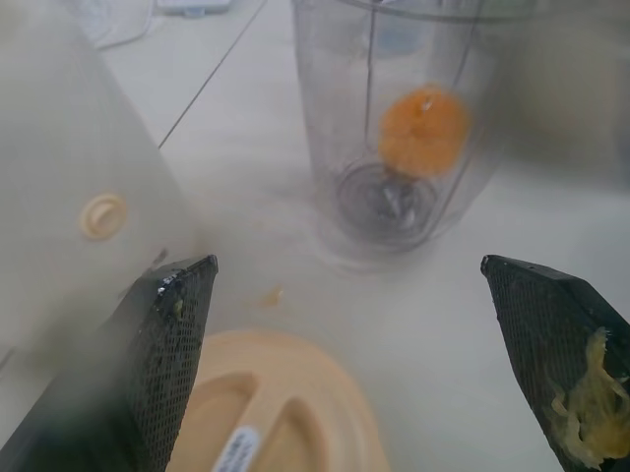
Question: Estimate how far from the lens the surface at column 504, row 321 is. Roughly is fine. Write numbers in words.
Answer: Nine centimetres.

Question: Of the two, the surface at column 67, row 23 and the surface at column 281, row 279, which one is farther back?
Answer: The surface at column 281, row 279.

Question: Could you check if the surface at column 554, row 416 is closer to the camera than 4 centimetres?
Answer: No.

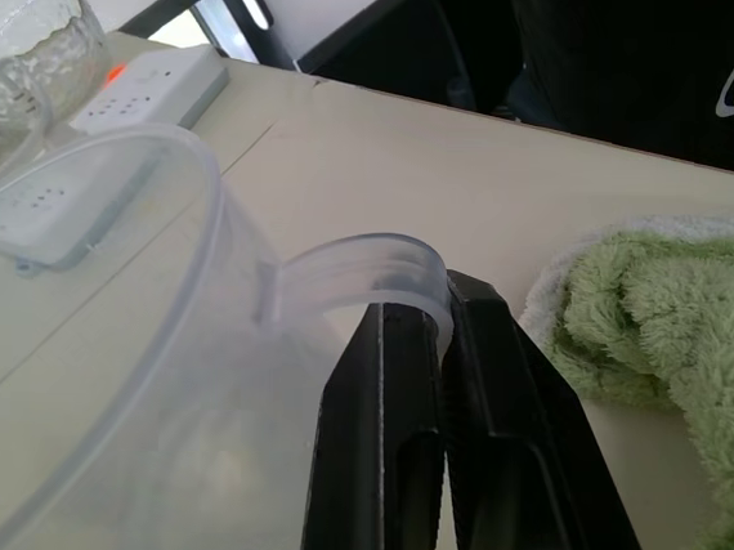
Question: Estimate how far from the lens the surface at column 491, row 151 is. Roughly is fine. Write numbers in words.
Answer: Twenty-two centimetres.

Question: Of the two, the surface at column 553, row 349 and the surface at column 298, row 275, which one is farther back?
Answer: The surface at column 553, row 349.

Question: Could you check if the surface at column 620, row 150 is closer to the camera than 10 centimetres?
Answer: No.

